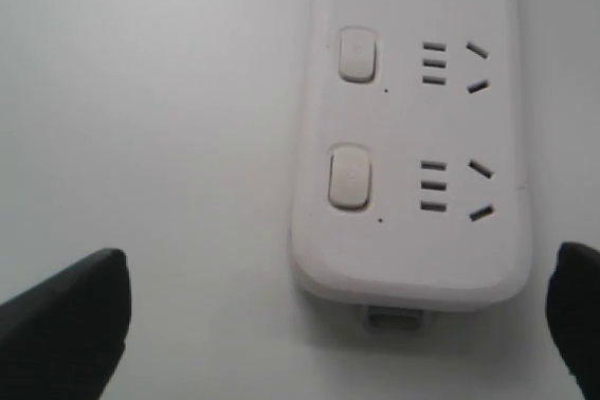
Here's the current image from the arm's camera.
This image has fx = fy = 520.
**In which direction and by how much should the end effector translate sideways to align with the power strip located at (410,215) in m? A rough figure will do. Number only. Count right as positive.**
0.02

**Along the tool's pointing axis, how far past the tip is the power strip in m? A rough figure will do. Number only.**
0.03

